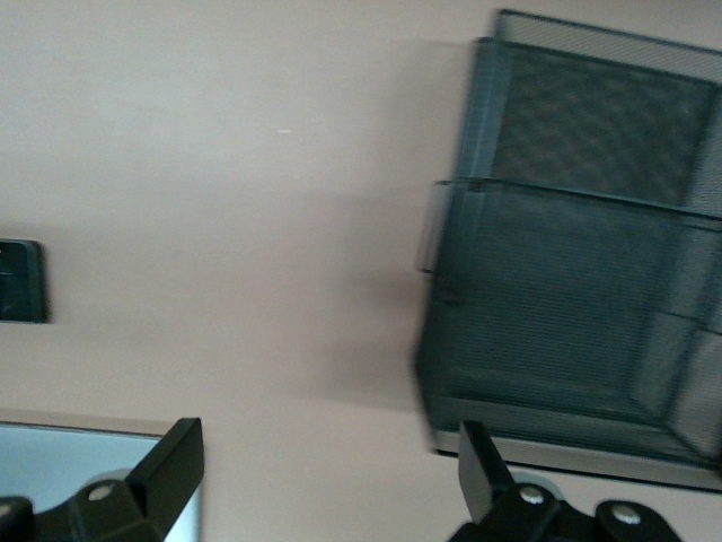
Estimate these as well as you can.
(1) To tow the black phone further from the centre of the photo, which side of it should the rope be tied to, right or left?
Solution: Left
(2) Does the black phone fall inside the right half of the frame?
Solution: No
